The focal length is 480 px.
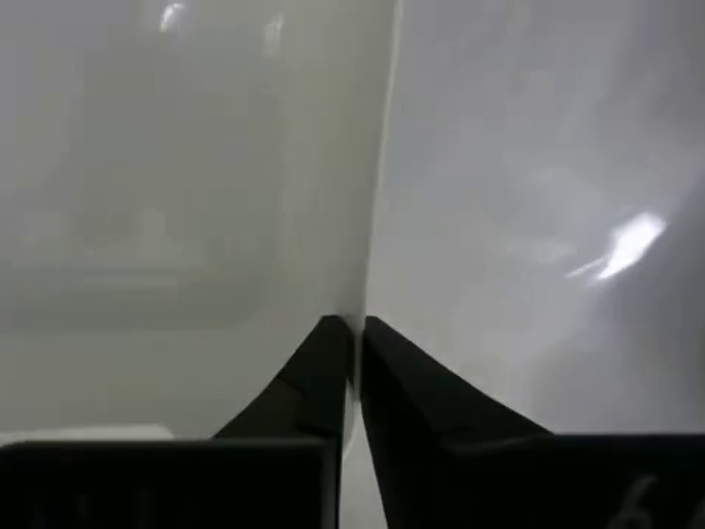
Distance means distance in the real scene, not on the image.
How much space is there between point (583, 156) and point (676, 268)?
0.267ft

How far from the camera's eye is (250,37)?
151 millimetres

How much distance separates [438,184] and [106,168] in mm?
118

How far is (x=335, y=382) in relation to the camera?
73 mm

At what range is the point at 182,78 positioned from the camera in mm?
148

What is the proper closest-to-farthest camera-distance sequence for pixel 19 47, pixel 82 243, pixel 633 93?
pixel 19 47, pixel 82 243, pixel 633 93

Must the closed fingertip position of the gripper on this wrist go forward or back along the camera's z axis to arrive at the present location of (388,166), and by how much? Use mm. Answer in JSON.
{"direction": "forward", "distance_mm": 68}

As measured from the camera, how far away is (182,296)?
17.0cm

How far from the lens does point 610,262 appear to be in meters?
0.222

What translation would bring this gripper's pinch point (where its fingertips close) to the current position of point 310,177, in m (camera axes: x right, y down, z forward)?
(-0.017, -0.049, 0.061)

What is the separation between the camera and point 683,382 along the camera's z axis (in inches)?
10.31

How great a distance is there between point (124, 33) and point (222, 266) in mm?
81

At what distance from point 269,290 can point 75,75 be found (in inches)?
3.73

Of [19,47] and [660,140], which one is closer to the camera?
[19,47]

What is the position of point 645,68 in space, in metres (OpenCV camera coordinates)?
(0.115, -0.078, 0.197)

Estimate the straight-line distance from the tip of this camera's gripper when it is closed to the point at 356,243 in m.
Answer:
0.078

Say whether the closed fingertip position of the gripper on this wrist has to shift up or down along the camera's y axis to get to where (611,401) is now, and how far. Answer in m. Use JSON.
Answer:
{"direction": "down", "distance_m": 0.051}

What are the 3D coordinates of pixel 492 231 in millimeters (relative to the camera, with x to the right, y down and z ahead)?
(56, -13, 199)

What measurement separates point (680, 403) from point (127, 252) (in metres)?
0.284

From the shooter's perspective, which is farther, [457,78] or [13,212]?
[457,78]

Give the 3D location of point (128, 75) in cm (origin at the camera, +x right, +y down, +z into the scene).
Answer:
(-7.0, -5.9, 14.4)

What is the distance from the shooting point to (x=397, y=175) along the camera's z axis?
0.180 m

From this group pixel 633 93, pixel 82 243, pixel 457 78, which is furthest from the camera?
pixel 633 93

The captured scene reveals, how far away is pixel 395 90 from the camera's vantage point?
0.557 ft

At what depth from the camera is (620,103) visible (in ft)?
0.651

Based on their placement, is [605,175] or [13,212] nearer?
[13,212]

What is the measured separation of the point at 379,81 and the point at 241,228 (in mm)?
70
